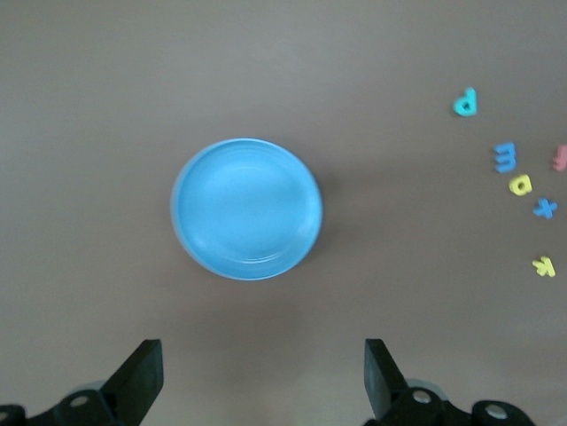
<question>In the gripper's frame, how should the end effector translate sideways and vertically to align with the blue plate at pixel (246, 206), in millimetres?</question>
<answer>left: 45, then up: 49</answer>
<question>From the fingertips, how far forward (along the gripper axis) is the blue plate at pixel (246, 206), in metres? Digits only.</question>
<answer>0.319</answer>
